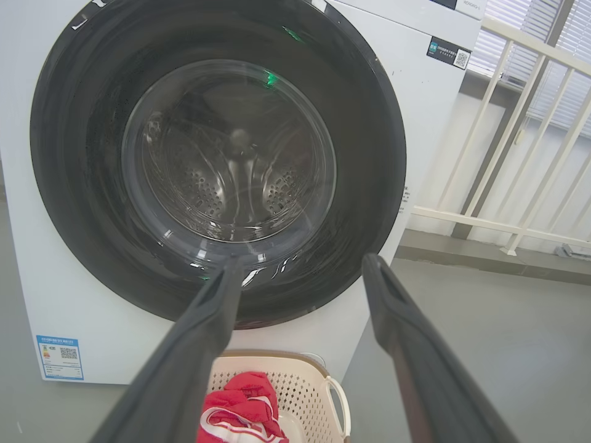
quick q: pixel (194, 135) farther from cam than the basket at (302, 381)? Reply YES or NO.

NO

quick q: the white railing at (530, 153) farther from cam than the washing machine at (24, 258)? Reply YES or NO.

YES

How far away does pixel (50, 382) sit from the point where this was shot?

57.1 centimetres

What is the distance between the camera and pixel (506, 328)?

111.4 centimetres

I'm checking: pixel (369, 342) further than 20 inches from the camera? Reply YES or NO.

YES

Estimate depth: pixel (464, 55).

42.7 centimetres

